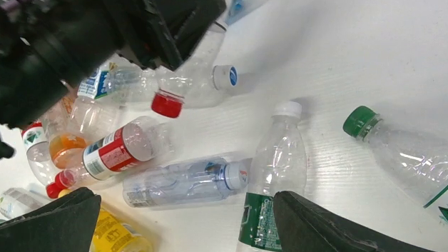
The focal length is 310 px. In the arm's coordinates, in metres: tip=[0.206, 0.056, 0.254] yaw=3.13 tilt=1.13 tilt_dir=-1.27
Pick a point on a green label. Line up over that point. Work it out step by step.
Green label: pixel (258, 235)
Spot straight below the gripper: (305, 198)
Error right in the image ≈ -0.035 m
Error up in the image ≈ -0.039 m
Image right, in the arm's axes = (cos(yaw), sin(yaw)) = (cos(3.13), sin(3.13)) = (-1.000, 0.012)
Image up, in the arm's axes = (-sin(yaw), cos(yaw)) = (-0.012, -1.000)
Move = error right × image right + error up × image up = -0.035 × (-1.000, 0.012) + (-0.039) × (-0.012, -1.000) = (0.035, 0.039) m
Goal = tip + move = (0.206, 0.056) + (0.035, 0.039) = (0.241, 0.095) m
Length of the move = √(0.035² + 0.039²) = 0.052 m
Lined up before the move (within 0.02 m)? 0.052 ≥ 0.02, so no
